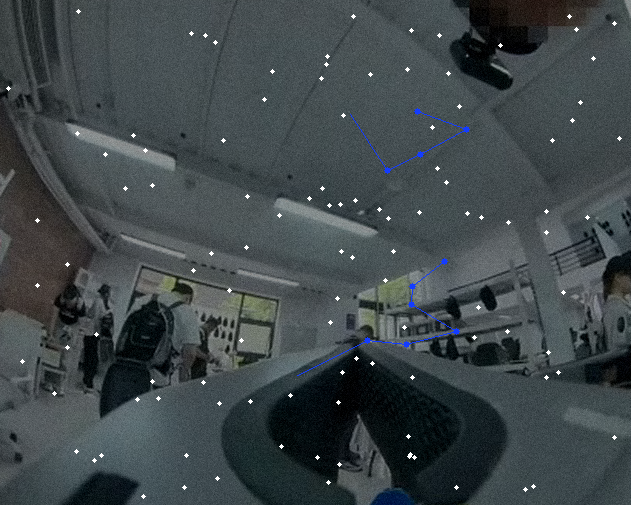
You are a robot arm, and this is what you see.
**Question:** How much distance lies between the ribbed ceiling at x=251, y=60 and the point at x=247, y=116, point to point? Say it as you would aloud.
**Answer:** fifty-three centimetres

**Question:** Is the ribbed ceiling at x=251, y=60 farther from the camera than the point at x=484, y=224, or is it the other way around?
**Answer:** the point at x=484, y=224

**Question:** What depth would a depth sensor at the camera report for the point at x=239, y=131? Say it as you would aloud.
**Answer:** two hundred six centimetres

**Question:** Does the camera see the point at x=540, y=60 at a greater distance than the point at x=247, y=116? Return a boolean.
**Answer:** false

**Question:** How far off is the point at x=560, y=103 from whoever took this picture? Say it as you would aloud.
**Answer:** one hundred seven centimetres

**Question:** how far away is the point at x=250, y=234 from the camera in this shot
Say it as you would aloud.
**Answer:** three hundred ninety-four centimetres

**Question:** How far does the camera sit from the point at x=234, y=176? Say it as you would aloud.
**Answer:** two hundred fifty-three centimetres

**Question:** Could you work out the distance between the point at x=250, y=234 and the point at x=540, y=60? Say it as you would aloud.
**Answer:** four hundred twenty-six centimetres

